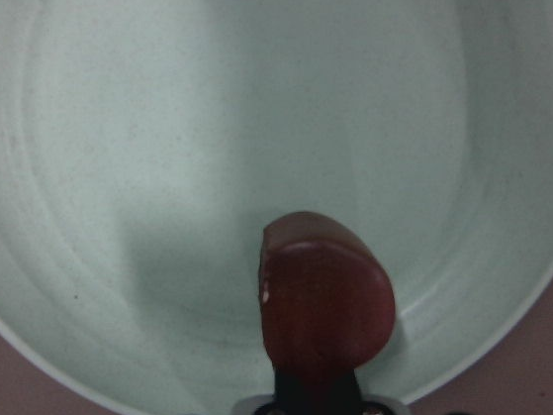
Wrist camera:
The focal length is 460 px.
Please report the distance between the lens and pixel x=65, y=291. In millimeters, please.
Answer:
154 mm
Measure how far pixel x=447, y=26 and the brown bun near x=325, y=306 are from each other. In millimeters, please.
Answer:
98 mm
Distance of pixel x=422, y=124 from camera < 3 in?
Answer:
No
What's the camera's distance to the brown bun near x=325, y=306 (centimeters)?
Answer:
13.2 cm
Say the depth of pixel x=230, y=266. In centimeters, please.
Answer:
16.0 cm
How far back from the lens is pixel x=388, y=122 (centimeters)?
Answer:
15.7 cm
